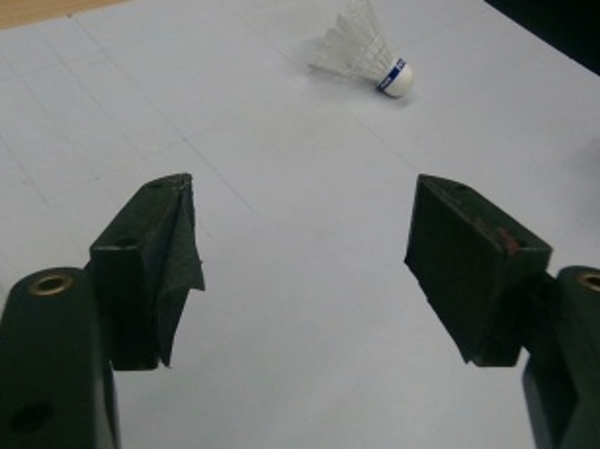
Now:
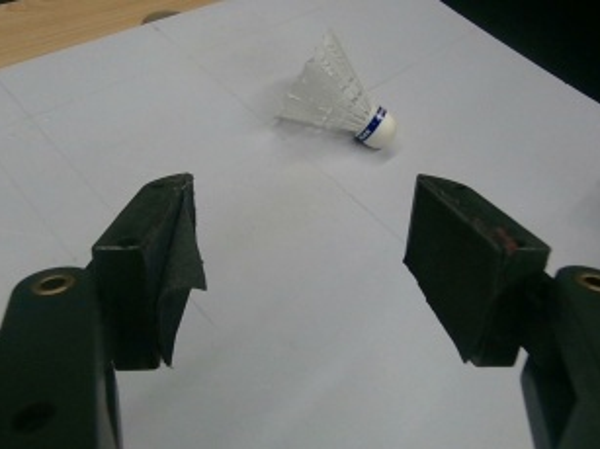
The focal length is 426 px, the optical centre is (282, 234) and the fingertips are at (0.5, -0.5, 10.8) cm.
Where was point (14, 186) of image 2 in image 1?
[94, 101]
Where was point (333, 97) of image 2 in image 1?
[359, 51]
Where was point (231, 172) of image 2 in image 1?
[270, 106]
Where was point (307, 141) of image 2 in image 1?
[336, 87]
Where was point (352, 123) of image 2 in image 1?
[375, 74]
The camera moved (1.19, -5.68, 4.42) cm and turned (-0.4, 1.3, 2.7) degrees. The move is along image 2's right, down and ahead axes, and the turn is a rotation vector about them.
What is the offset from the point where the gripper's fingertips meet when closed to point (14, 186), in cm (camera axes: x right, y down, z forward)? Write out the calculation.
In image 1: (94, 101)
Lens distortion: small
With the camera's turn undone = (94, 101) rotated by (0.4, -1.3, -2.7) degrees = (76, 106)
Disparity in y = 106 - 186 = -80 px
Pixels from centre = 106 - 234 = -128 px
Depth = (focal length * move down - pixels from centre * move ahead) / disparity = (426 * (-5.68) - (-128) * 4.42) / (-80) = (-2419.68 - (-565.76)) / (-80) = -1853.92 / (-80) = 23.2 cm
Right of the camera: about -14.8 cm
Down from the camera: about -2.7 cm
From the fingertips = (right, down, depth) - fingertips = (-14.8, -2.7, 23.2) - (0.5, -0.5, 10.8) = (-15.3, -2.2, 12.4) cm
Between the fingers? no
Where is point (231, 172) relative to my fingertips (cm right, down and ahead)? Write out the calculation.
In image 1: (270, 106)
Lens distortion: small
With the camera's turn undone = (270, 106) rotated by (0.4, -1.3, -2.7) degrees = (254, 104)
Disparity in y = 104 - 172 = -68 px
Pixels from centre = 104 - 234 = -130 px
Depth = (focal length * move down - pixels from centre * move ahead) / disparity = (426 * (-5.68) - (-130) * 4.42) / (-68) = (-2419.68 - (-574.6)) / (-68) = -1845.08 / (-68) = 27.1 cm
Right of the camera = (x - centre x) * depth / focal length = (231 - 282) * 27.1 / 426 = -3.2 cm
Down from the camera = (y - centre y) * depth / focal length = (172 - 234) * 27.1 / 426 = -3.9 cm
From the fingertips = (right, down, depth) - fingertips = (-3.2, -3.9, 27.1) - (0.5, -0.5, 10.8) = (-3.7, -3.4, 16.3) cm
Between the fingers? no
